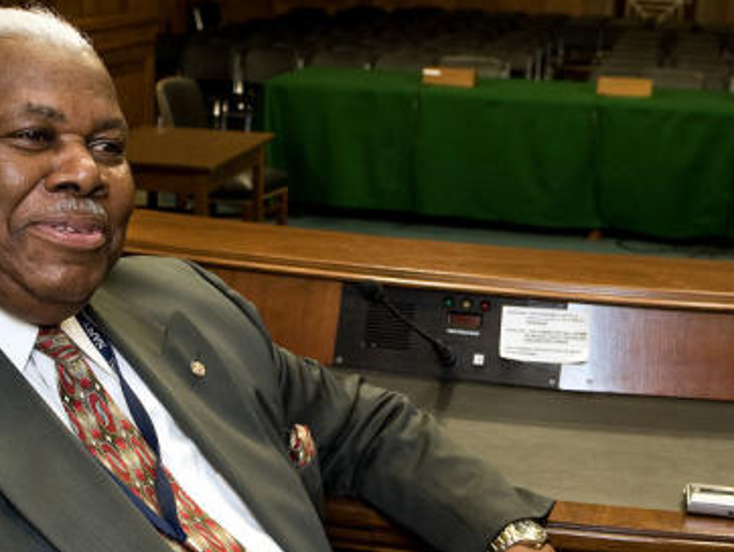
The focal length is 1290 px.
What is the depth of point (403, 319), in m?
1.880
